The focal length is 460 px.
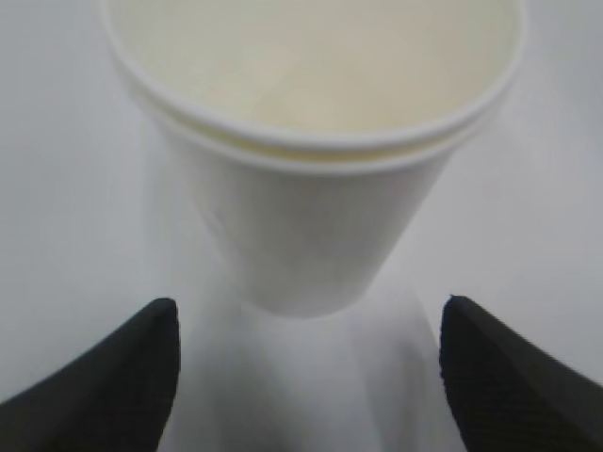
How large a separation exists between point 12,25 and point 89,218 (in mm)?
125

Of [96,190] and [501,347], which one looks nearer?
[501,347]

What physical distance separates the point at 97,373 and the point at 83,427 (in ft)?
0.036

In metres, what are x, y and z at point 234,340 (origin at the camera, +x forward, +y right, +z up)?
(0.140, -0.020, -0.039)

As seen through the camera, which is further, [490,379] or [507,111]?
[507,111]

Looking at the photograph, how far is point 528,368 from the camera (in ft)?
0.278

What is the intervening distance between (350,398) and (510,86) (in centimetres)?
15.5

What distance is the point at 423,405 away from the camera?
13.2 centimetres

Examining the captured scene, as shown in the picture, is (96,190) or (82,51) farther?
(82,51)

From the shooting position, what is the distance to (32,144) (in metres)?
0.181

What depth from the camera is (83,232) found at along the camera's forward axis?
16.0cm

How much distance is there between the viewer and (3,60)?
0.207 m

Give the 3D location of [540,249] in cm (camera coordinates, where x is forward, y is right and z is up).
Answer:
(16.2, 8.3, -1.3)

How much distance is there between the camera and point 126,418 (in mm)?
88

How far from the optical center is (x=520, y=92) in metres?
0.207

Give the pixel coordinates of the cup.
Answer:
[311,188]

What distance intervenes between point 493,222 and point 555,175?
37 millimetres

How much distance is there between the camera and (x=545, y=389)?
79 mm
